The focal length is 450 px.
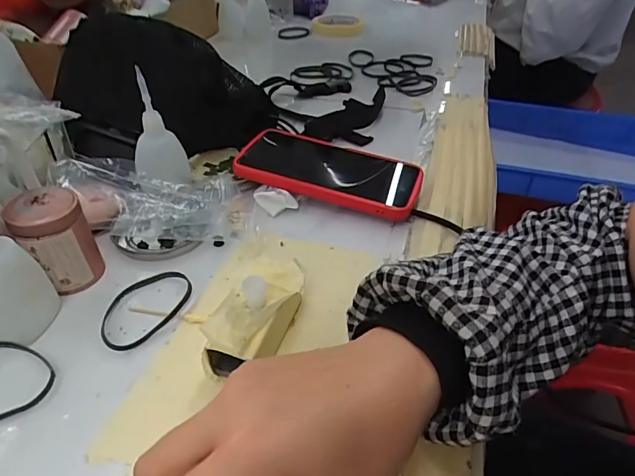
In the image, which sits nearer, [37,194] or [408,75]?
[37,194]

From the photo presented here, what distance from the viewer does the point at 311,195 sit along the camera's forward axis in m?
0.400

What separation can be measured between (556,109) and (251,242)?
121.5cm

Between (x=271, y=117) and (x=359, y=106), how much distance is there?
0.107m

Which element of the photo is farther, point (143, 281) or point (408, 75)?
point (408, 75)

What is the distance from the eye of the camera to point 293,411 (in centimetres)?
17.3

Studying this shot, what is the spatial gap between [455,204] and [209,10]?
0.600 m

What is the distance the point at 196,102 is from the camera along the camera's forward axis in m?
0.454

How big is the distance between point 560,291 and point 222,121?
1.154 ft

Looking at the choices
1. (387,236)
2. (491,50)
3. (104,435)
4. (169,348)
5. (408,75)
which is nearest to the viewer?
(104,435)

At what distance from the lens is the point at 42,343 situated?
29.4 cm

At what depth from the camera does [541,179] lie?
976mm

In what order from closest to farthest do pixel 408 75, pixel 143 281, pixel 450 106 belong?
pixel 143 281, pixel 450 106, pixel 408 75

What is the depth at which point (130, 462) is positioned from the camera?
0.237 metres

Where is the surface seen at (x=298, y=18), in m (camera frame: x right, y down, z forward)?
(-0.038, -0.447, 0.922)

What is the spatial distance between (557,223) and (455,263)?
113 mm

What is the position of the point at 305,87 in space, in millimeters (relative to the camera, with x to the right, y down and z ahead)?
(-16, -209, 626)

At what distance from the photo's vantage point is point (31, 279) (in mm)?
288

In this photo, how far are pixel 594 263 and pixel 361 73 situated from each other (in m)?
0.500

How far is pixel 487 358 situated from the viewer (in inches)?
7.65

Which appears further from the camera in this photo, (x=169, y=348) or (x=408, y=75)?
(x=408, y=75)

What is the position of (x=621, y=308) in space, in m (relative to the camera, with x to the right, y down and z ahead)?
(0.189, 0.044, 0.276)

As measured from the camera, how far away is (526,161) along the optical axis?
3.824 feet
